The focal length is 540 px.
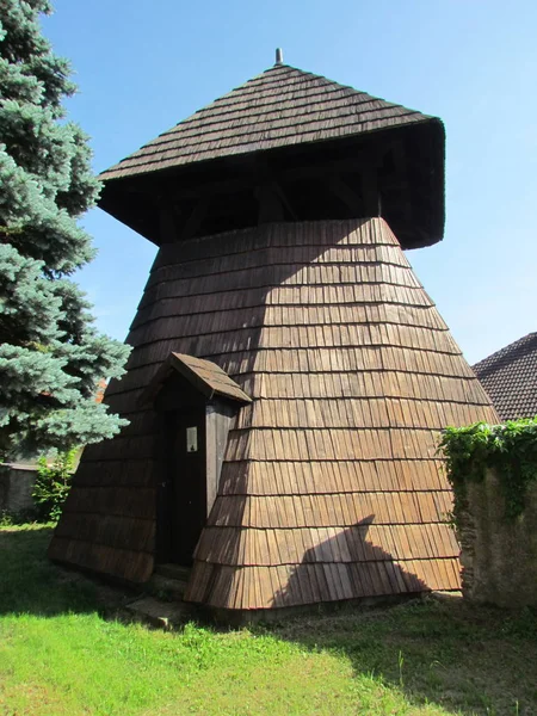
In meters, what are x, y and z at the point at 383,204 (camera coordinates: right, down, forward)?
(2.03, -2.71, 9.59)

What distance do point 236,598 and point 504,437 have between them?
3110 mm

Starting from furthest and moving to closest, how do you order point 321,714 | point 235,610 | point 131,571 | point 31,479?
point 31,479 > point 131,571 > point 235,610 > point 321,714

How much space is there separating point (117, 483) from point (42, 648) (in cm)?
287

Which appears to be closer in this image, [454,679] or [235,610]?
[454,679]

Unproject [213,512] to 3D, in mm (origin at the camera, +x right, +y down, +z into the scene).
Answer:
(-629, 1751, 6160)

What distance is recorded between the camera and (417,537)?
6.05 metres

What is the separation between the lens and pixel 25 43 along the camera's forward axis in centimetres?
557

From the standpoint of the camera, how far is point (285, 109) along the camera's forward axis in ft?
27.8

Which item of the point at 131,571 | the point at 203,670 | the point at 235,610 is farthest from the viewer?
the point at 131,571

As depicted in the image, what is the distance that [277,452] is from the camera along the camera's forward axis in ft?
20.5

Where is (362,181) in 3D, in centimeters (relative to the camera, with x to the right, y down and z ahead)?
(141, -265, 818)

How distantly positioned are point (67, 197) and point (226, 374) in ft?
9.04

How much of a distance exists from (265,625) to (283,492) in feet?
4.42

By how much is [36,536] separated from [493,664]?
9.80 m

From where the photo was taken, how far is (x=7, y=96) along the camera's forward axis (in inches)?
205

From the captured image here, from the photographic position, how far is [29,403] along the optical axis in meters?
4.75

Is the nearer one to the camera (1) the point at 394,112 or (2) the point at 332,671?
(2) the point at 332,671

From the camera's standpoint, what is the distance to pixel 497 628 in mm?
4953

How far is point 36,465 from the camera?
1580cm

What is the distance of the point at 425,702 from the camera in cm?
373

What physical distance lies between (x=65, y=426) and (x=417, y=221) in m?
7.76

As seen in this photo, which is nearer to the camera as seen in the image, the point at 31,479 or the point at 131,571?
the point at 131,571
